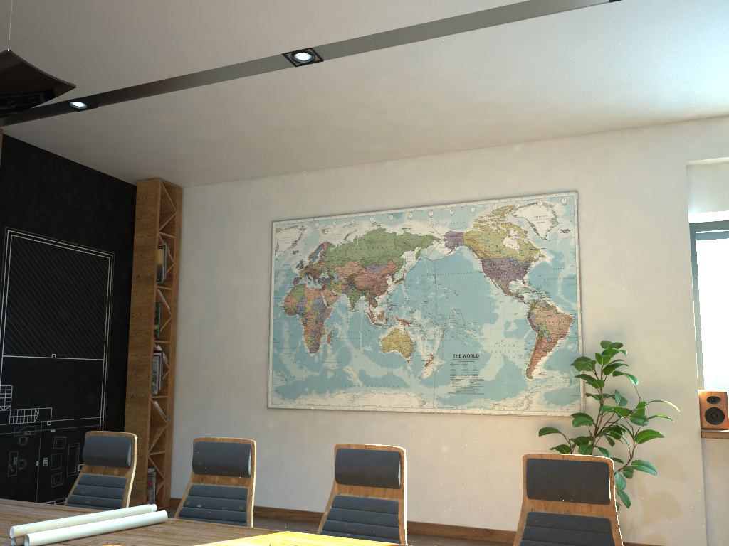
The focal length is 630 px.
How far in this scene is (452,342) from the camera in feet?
19.9

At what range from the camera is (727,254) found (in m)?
5.74

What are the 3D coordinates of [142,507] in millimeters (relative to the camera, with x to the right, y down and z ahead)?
(-1005, 928, 2849)

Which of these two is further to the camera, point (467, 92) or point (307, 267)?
point (307, 267)

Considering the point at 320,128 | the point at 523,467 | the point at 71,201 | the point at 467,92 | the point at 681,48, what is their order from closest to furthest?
the point at 523,467
the point at 681,48
the point at 467,92
the point at 320,128
the point at 71,201

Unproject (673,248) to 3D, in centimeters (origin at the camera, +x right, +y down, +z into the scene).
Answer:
(267, -46, 544)

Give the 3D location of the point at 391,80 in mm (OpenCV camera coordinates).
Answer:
(203, -1688, 4802)

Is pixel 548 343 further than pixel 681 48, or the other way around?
pixel 548 343

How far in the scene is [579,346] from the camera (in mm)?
5627

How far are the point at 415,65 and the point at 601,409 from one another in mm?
2940

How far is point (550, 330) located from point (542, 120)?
1872 millimetres

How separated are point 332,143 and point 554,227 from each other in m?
2.24

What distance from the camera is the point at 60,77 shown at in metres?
4.78

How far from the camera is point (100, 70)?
468 centimetres

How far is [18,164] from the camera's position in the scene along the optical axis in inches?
238

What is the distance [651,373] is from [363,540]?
12.3 feet

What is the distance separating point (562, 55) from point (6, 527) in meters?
4.34

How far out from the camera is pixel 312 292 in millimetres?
6723

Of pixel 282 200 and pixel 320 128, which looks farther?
pixel 282 200

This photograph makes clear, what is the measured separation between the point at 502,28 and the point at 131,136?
3.63 metres

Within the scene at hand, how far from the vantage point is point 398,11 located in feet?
12.8

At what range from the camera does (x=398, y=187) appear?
6497 millimetres

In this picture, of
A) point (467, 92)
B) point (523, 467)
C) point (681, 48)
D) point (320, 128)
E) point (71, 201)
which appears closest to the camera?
point (523, 467)
